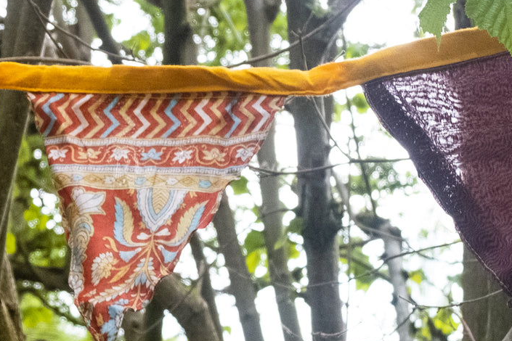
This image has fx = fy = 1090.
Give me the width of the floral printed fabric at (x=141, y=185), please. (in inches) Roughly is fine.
Just about 7in.
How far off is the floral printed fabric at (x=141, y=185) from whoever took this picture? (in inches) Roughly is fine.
Approximately 34in.
